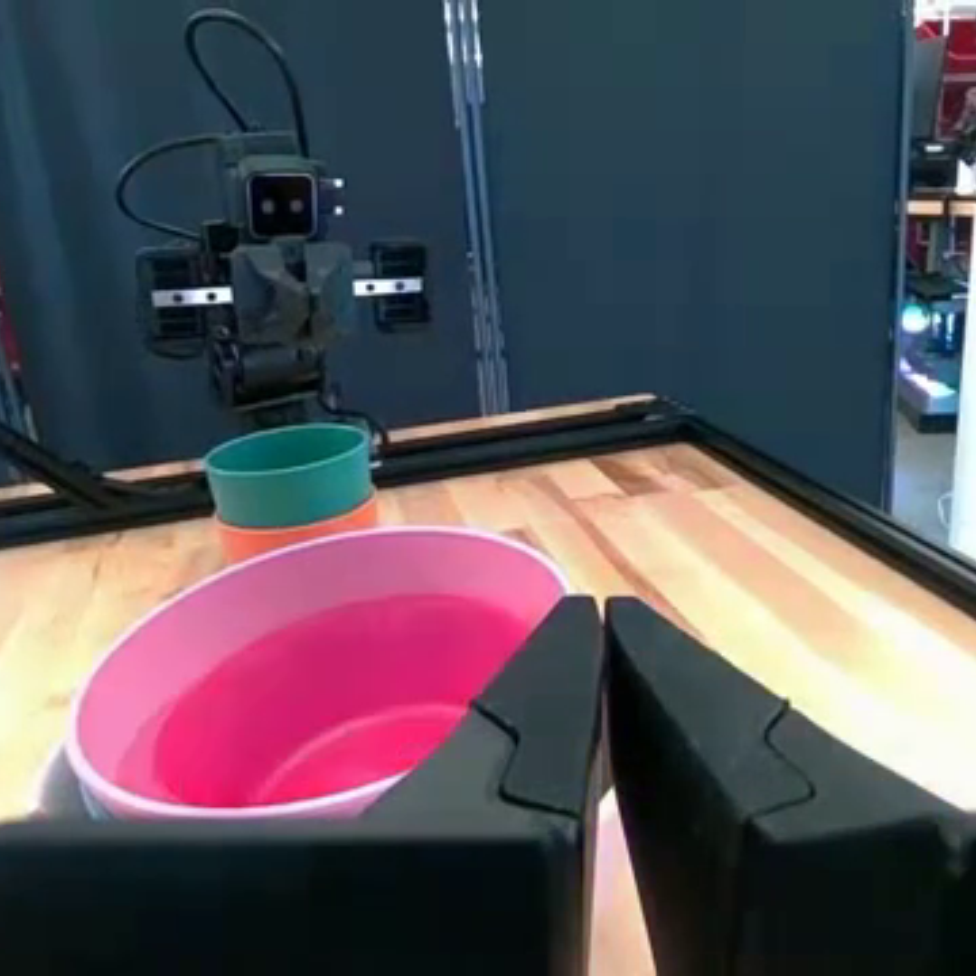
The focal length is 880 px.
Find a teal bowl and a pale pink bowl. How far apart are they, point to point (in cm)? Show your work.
Teal bowl: pixel (288, 475), depth ≈ 39.8 cm
Pale pink bowl: pixel (269, 700), depth ≈ 31.1 cm
Offset across the image ≈ 8.3 cm
Depth offset = 39.8 − 31.1 = 8.7 cm
Straight-line distance = √(offset across the image² + depth offset²) = √(8.3² + 8.7²) = 12.0 cm
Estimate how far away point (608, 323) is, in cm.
169.1
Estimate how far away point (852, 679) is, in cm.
42.4
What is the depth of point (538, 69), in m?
1.535
